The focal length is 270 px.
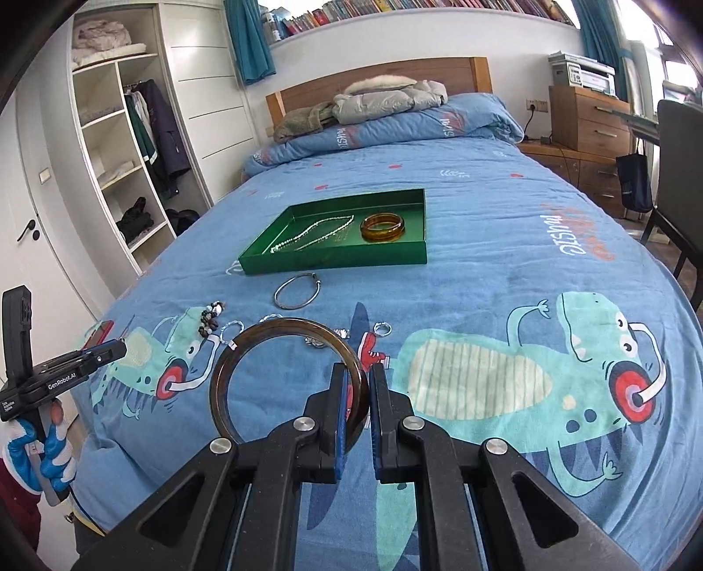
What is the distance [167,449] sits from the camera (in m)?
0.224

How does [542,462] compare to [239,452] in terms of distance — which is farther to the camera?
[542,462]

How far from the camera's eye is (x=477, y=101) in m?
1.064

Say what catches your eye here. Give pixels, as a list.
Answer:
- dark brown bangle (243, 348)

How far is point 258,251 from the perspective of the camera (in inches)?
18.46

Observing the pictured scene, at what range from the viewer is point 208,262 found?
21.19 inches

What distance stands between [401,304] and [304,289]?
0.141 metres

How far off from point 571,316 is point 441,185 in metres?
0.476

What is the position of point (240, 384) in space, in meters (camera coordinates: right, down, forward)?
(-0.132, 0.095, 0.274)

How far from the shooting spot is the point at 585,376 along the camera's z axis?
179mm

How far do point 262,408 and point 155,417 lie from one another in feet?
0.587

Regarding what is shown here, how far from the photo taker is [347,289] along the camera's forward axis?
1.139 ft

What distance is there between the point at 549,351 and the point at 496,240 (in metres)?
0.209

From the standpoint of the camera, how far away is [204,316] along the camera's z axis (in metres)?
0.366

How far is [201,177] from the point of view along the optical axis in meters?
1.372

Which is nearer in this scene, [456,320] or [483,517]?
[483,517]

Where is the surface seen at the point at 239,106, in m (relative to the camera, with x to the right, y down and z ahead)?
(-0.921, -1.494, 1.553)

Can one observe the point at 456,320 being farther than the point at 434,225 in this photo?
No
